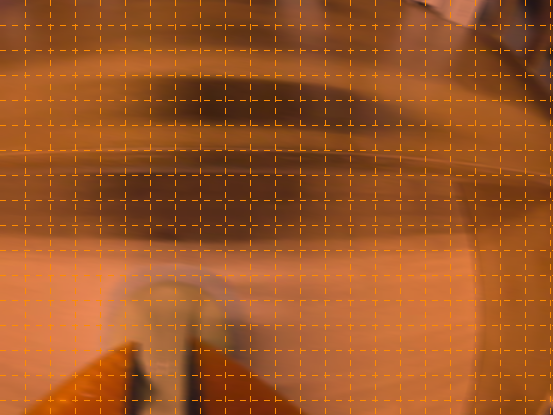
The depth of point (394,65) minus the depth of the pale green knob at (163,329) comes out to 0.021 m.
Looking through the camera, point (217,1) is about 0.149 m away.
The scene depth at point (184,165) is 0.098 m.
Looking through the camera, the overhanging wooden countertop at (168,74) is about 0.111 m away.
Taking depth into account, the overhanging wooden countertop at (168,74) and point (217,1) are 0.084 m apart.
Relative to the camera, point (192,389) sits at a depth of 0.097 m.
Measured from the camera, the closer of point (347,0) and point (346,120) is point (346,120).
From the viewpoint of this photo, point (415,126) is 0.127 m away.
